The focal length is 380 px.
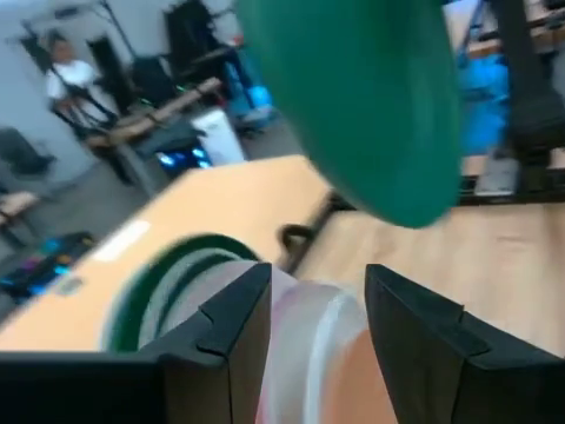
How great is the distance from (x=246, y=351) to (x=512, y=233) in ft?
2.060

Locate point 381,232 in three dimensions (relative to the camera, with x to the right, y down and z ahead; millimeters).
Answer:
(186, 39, 711)

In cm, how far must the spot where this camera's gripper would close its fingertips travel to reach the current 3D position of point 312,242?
65.4

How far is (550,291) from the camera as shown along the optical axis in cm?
47.5

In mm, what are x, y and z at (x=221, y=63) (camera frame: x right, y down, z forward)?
(-658, -1617, 4152)

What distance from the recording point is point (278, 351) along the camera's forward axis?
32.8 centimetres

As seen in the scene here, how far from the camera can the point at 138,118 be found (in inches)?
131.19

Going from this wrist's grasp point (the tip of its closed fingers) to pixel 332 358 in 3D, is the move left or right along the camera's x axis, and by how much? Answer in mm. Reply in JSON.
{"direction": "right", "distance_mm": 29}

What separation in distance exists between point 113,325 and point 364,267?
415 mm

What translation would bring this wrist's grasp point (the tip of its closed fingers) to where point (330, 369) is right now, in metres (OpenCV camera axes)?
(0.026, 0.103, 0.187)

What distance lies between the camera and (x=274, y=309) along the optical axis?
35.2 centimetres

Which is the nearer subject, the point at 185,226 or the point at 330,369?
the point at 330,369

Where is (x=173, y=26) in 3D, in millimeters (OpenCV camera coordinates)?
(-1159, -1973, 4062)

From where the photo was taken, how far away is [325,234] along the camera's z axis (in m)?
0.778

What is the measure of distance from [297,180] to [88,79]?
298.5cm

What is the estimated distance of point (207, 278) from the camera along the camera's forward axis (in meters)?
0.409

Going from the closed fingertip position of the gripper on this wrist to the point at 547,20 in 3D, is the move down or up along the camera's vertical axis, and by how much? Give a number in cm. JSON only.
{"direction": "up", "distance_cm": 78.5}

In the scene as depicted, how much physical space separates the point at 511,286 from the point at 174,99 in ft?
11.290

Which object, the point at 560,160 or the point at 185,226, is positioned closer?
the point at 560,160

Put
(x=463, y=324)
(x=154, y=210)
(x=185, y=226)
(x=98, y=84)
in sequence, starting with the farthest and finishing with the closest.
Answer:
(x=98, y=84) > (x=154, y=210) > (x=185, y=226) > (x=463, y=324)

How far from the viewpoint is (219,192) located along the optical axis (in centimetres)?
121.2

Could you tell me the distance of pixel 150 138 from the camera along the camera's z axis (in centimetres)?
348.9

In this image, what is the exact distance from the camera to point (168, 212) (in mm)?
1239

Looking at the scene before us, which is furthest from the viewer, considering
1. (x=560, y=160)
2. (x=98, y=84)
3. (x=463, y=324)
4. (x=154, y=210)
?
(x=98, y=84)

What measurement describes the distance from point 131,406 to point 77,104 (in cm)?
382.8

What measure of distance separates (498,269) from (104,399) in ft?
1.965

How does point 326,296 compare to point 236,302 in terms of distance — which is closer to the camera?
point 236,302
